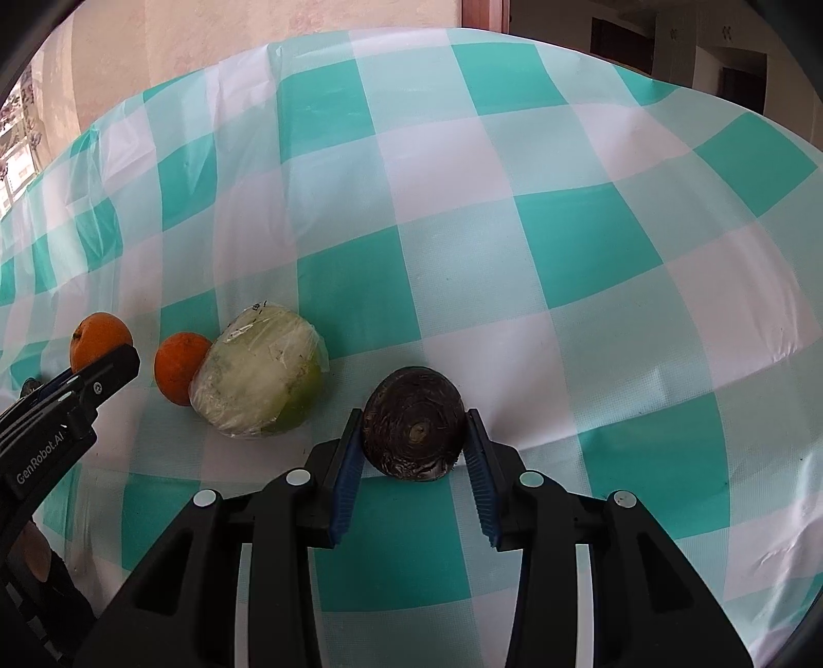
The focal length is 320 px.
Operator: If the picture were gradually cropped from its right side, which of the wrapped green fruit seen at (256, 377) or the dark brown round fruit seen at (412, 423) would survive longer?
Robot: the wrapped green fruit
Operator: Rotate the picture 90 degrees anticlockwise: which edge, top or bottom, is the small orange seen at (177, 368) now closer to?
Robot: bottom
